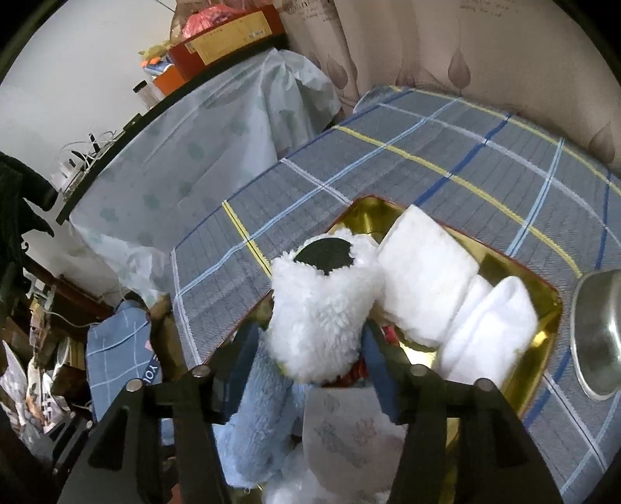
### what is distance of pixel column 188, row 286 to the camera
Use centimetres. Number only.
26.4

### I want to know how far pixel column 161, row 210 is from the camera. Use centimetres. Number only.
65.0

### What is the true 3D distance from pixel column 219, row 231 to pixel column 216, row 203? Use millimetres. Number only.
500

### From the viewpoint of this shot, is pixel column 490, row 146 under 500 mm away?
Yes

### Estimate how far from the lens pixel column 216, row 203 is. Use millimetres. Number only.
737

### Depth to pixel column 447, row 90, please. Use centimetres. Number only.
32.0

